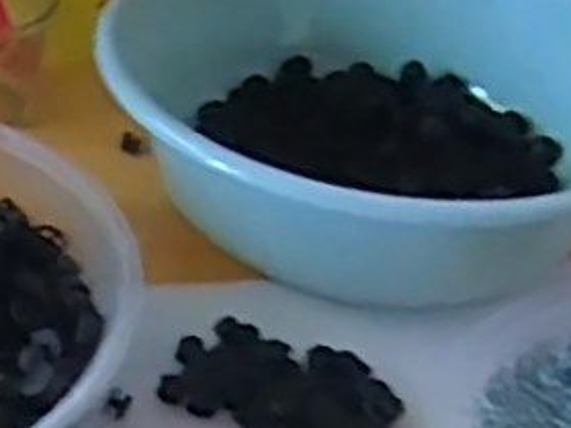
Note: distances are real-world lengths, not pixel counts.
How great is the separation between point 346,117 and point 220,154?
6.71 inches

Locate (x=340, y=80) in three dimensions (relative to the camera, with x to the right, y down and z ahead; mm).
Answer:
(35, -87, 784)

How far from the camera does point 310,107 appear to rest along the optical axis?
0.744 m

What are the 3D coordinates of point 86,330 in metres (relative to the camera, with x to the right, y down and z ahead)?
(-0.086, 0.051, 0.498)

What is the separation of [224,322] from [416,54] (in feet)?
0.914

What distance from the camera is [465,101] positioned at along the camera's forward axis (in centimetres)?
76.4

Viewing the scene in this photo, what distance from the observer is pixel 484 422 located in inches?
21.99

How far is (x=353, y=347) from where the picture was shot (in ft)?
1.942

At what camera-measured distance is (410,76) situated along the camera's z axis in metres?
0.763

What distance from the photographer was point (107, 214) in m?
0.515

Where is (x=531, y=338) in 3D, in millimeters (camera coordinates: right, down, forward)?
(125, 65, 616)

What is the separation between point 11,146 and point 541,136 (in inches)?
13.77

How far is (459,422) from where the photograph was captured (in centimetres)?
56.0

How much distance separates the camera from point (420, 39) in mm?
784

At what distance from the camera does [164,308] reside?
58.7cm
